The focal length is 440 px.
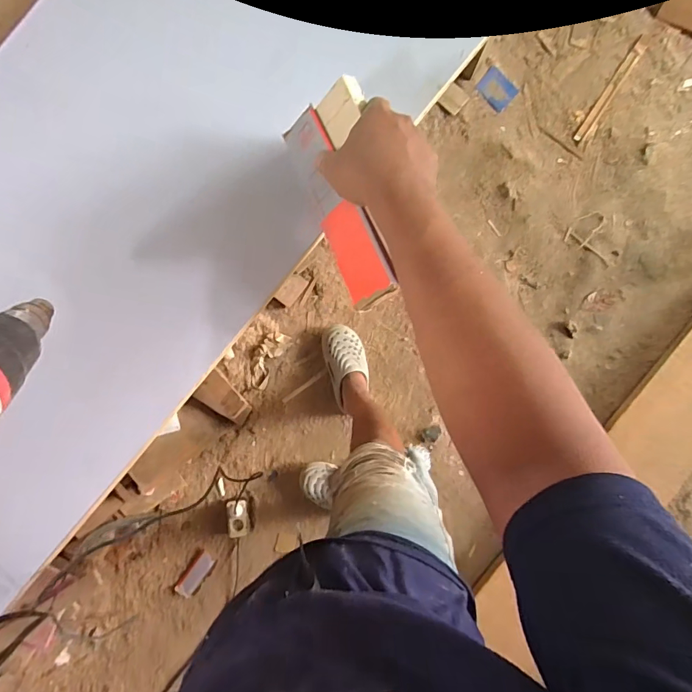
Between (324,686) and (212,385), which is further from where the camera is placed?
(212,385)

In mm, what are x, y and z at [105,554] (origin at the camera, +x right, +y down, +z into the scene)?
(-736, 639, 1333)

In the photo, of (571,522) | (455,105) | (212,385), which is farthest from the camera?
(455,105)

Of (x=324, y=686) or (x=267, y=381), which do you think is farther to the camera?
(x=267, y=381)

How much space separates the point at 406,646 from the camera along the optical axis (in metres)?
0.310

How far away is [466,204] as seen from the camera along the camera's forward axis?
55.11 inches

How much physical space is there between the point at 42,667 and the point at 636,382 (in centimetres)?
205.9

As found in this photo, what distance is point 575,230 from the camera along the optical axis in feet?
4.639

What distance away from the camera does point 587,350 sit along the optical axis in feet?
4.461

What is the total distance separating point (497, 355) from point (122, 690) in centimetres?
173.6

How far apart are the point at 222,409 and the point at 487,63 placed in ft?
4.391

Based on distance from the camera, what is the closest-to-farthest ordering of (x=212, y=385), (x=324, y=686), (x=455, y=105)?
(x=324, y=686), (x=212, y=385), (x=455, y=105)

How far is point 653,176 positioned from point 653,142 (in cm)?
11.2

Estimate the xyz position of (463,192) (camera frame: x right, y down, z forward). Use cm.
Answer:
(37.8, -49.6, 140.3)

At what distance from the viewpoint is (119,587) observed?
1.362 metres

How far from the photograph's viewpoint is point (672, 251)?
136.3 cm

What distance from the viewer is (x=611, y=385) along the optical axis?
122.3 centimetres

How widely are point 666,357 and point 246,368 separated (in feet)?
4.242

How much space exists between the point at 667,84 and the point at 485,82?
1.995 ft

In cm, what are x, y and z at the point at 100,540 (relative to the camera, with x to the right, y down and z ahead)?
(-72.4, 57.4, 128.4)

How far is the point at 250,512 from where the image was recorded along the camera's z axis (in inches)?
54.26

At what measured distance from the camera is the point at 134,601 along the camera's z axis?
1360 mm

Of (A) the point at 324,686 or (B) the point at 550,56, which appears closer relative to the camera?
(A) the point at 324,686
